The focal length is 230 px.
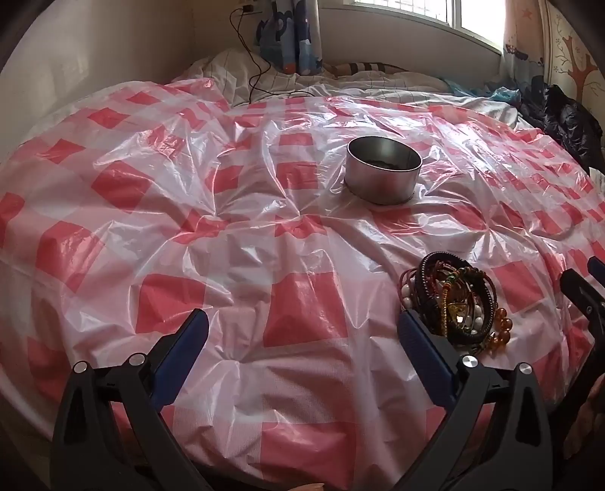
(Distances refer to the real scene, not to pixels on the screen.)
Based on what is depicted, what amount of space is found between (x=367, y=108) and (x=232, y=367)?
2.449 ft

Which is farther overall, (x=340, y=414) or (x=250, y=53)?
(x=250, y=53)

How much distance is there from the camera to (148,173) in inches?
8.92

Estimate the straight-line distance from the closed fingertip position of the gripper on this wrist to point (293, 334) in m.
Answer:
0.02

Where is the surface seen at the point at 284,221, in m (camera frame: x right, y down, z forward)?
(-0.018, -0.027, 0.262)

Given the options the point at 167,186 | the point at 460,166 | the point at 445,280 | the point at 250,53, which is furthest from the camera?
the point at 250,53

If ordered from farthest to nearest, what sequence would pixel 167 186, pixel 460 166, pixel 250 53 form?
1. pixel 250 53
2. pixel 460 166
3. pixel 167 186

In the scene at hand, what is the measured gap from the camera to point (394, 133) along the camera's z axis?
47.6 cm

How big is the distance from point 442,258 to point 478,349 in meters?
0.08

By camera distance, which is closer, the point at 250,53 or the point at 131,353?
the point at 131,353

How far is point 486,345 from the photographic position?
115 mm

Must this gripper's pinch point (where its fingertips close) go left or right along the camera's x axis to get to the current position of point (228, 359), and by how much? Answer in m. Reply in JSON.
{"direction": "left", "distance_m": 0.047}

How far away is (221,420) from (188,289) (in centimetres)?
11.0

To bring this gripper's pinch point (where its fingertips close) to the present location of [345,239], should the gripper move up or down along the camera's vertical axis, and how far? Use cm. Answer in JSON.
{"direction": "up", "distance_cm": 4.1}

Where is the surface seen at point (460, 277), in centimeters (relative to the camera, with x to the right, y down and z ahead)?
(11.8, 2.3, 14.2)

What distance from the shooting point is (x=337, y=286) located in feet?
0.55

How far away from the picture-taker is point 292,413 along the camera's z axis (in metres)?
0.11

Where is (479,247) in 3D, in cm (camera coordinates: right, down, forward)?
(18.7, 0.1, 19.2)

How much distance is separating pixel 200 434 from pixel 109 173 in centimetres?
25.6

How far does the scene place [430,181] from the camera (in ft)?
0.96

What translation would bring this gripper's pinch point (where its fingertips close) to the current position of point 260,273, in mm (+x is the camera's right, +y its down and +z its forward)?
(-33, -12, 61)

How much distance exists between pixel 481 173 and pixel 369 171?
0.846 feet

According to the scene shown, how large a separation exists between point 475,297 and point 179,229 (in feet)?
0.96

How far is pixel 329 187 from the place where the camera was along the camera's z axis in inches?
12.17

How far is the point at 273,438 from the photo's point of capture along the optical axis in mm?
94

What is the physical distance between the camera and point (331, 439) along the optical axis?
94mm

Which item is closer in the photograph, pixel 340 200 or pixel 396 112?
pixel 340 200
